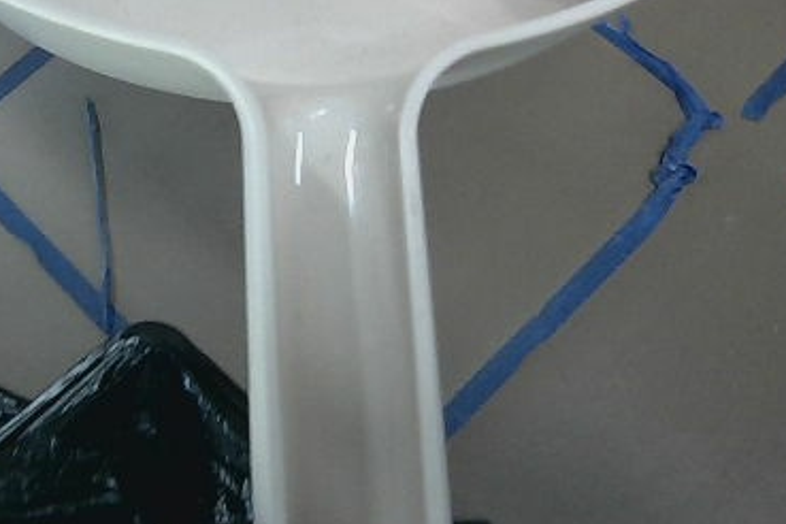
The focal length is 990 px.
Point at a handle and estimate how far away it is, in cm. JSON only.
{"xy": [348, 437], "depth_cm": 15.4}
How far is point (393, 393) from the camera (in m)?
0.152
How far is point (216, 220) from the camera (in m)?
0.408
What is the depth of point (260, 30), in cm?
22.0
